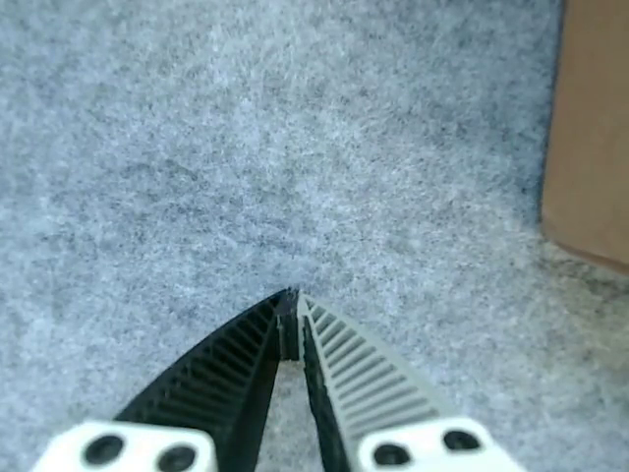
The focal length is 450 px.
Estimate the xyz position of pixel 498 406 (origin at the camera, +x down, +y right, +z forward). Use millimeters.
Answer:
(45, 49, 115)

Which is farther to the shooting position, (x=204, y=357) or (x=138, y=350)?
(x=138, y=350)

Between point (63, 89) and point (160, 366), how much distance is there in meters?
0.071

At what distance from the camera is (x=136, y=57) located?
10.0cm

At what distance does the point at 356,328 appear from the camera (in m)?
0.102

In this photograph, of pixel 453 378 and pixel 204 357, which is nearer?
pixel 204 357

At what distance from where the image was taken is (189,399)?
0.082m

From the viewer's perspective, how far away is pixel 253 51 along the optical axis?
10.1 cm

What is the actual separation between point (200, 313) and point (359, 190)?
0.164 feet

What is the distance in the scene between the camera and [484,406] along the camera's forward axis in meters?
0.115

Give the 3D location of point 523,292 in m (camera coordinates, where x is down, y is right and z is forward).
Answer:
(0.015, 0.053, 0.110)

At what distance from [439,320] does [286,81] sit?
0.069 m

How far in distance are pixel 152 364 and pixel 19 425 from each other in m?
0.041

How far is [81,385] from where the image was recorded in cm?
11.5

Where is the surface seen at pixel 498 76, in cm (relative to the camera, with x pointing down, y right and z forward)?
(-3.5, 4.4, 10.3)

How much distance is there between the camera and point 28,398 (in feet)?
0.381

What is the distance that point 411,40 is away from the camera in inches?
3.99

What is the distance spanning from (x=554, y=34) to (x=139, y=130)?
97mm

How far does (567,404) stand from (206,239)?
0.332ft

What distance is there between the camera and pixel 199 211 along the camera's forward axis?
0.350 ft
